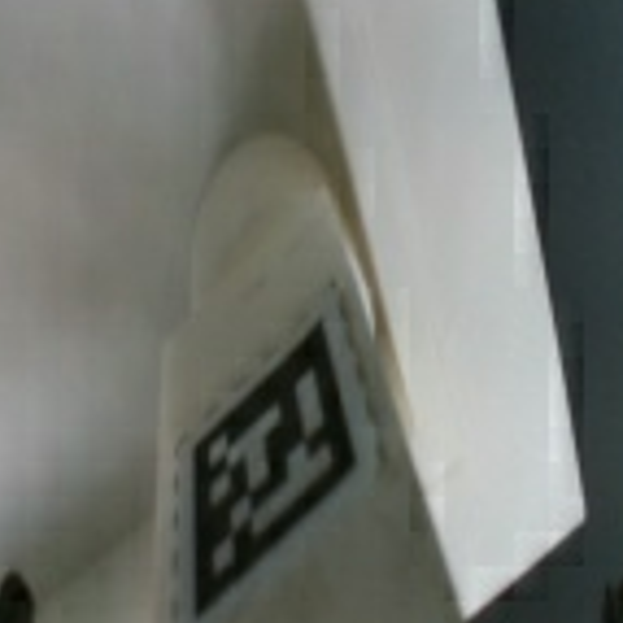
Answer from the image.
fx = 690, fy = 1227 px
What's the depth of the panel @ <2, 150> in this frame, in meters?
~0.133 m.
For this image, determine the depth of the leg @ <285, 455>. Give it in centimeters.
~7.9 cm.
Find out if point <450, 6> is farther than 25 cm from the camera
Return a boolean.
False
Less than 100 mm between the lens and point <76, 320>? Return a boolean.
False
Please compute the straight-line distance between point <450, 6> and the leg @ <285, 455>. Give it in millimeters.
~56 mm.
